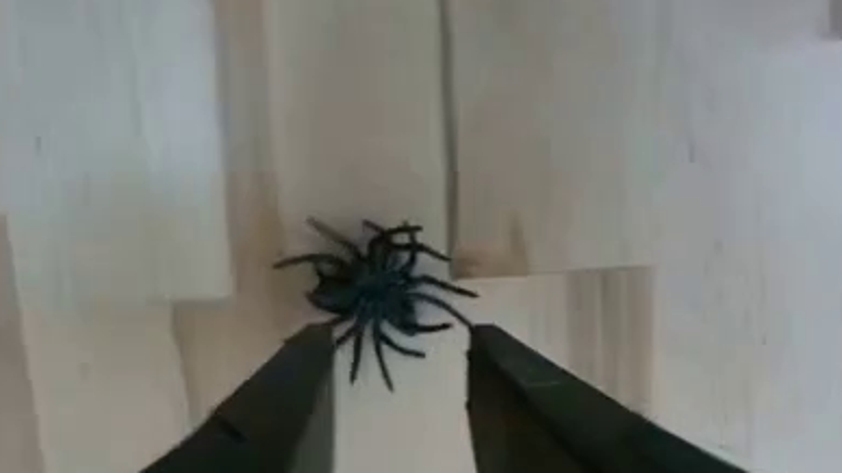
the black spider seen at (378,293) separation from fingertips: 35 mm
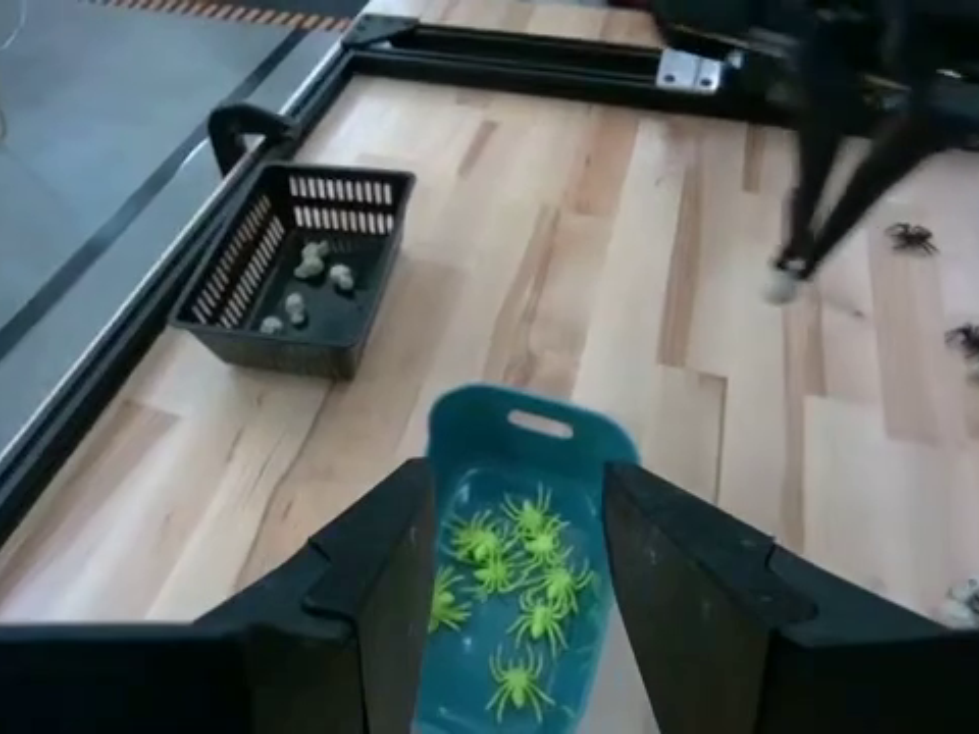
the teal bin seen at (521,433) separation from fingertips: 232 mm
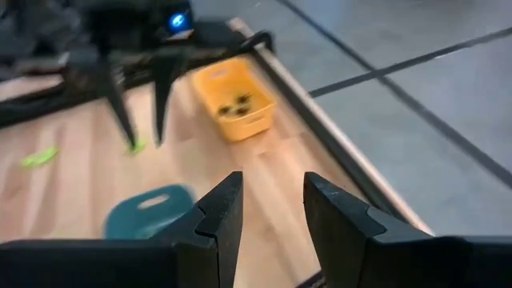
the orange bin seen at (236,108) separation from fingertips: 379 mm
